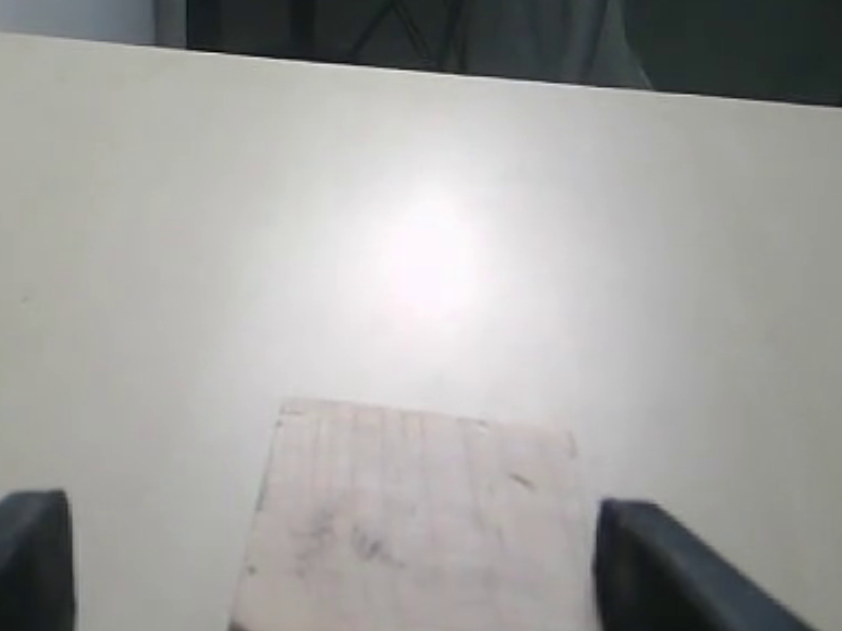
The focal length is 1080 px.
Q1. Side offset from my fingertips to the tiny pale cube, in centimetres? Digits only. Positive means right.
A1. +0.7

